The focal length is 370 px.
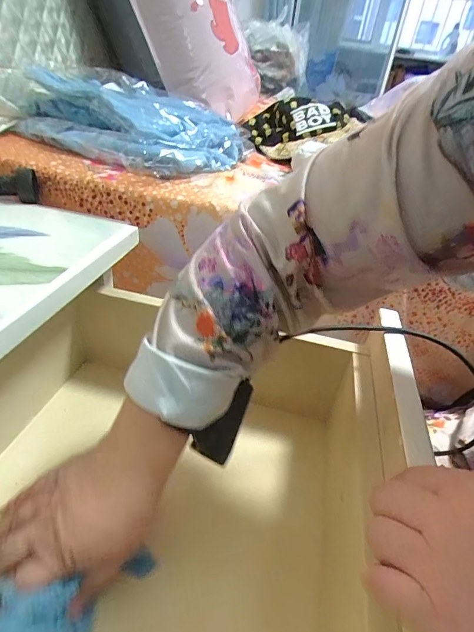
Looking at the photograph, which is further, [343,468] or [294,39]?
[294,39]

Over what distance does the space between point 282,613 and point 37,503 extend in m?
0.216

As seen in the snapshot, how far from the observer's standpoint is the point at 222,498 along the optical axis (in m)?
0.359

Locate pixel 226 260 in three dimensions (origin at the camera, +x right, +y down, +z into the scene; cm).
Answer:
(-0.8, -3.9, 25.9)

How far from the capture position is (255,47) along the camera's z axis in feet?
6.698

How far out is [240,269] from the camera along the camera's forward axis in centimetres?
25.6

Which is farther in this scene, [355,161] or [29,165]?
[29,165]

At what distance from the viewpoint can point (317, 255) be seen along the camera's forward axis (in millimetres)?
242

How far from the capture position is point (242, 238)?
25.8cm

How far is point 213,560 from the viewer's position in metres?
0.331

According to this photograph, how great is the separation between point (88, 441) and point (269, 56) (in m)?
2.361

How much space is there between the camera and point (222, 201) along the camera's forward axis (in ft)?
1.530

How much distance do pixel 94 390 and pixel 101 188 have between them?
25.5cm

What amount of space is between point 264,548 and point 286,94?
2.439 m

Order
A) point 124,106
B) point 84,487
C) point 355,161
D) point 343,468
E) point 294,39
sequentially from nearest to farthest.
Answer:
point 355,161
point 84,487
point 343,468
point 124,106
point 294,39

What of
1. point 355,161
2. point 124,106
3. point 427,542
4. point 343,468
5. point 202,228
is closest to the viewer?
point 427,542

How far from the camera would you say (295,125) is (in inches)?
27.91

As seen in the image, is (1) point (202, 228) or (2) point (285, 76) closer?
(1) point (202, 228)

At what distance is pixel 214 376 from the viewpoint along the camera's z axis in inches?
10.06

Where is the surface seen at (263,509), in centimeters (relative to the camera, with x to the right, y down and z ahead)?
(2.6, 18.6, 35.6)

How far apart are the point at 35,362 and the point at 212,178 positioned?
33.6 centimetres

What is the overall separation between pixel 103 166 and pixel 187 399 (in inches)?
16.01

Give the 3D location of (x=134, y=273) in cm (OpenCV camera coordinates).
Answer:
(-13.9, -5.7, 50.2)
